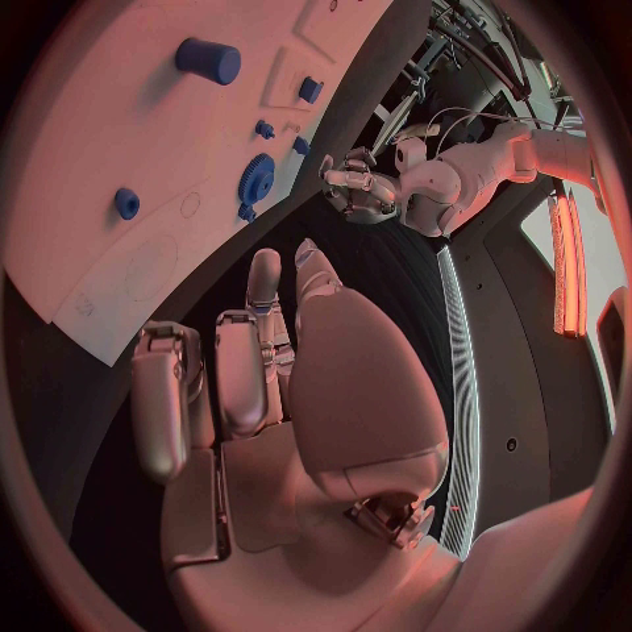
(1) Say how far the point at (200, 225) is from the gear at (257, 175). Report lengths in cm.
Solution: 8.4 centimeters
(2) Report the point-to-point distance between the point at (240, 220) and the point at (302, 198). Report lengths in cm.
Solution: 29.3 centimeters
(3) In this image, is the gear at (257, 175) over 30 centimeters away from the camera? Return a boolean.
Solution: False
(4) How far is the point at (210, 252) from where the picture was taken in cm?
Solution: 21.9 centimeters
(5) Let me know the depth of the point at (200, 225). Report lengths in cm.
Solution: 16.9 centimeters
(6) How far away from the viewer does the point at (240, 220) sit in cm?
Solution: 24.4 centimeters
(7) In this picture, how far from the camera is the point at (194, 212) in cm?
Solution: 14.5 centimeters
